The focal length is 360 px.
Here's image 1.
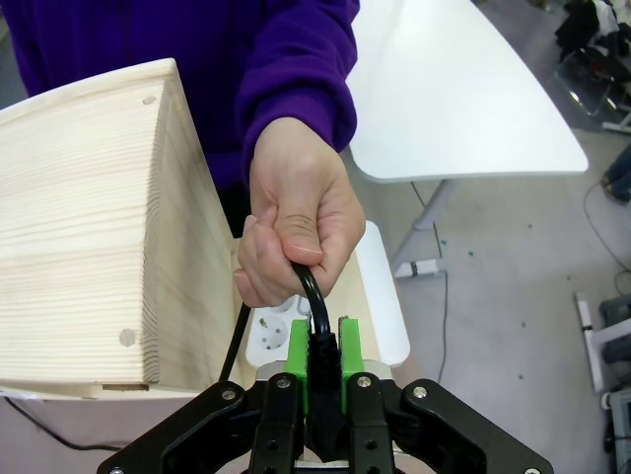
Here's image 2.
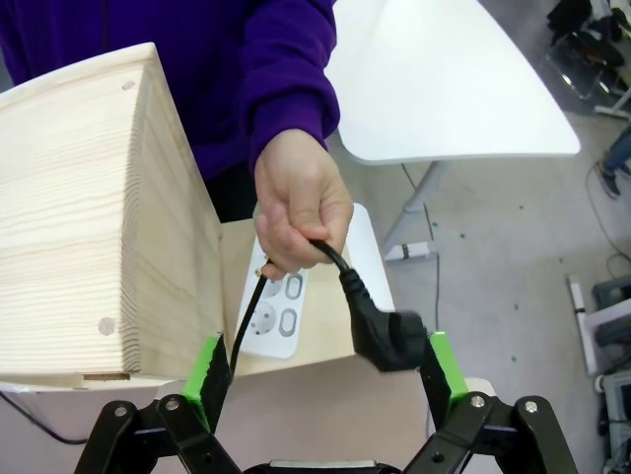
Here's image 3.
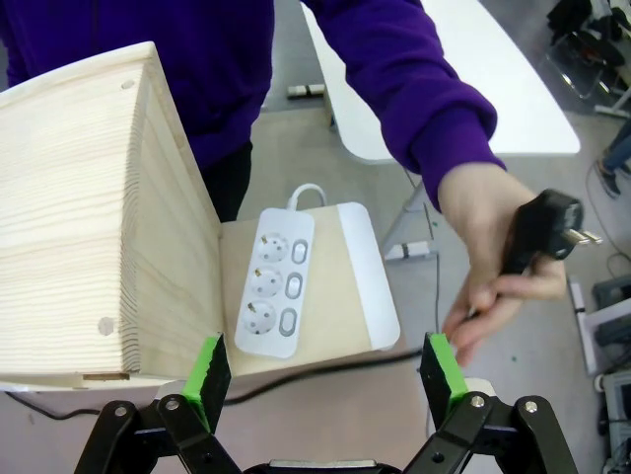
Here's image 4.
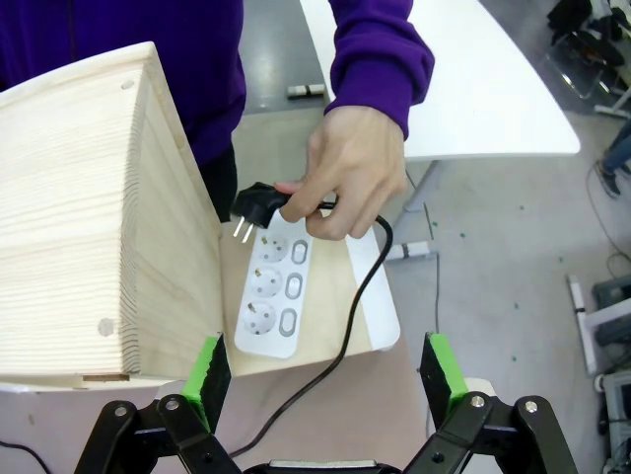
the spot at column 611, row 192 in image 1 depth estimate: 1.72 meters
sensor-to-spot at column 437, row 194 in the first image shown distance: 0.88 meters
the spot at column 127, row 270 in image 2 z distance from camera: 0.15 meters
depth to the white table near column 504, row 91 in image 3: 0.70 meters
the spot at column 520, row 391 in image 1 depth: 1.25 meters
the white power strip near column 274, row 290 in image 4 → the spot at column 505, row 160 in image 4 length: 1.77 meters
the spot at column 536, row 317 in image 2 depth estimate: 1.39 meters
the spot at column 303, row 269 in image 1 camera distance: 0.19 meters
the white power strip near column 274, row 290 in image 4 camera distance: 0.40 meters
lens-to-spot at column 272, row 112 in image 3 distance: 1.70 meters
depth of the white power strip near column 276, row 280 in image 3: 0.40 meters
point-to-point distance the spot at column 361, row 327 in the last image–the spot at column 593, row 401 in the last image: 1.69 meters
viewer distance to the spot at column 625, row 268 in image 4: 1.52 meters
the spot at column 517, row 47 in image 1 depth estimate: 2.31 meters
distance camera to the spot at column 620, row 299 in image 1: 1.31 meters
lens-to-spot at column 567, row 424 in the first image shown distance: 1.19 meters
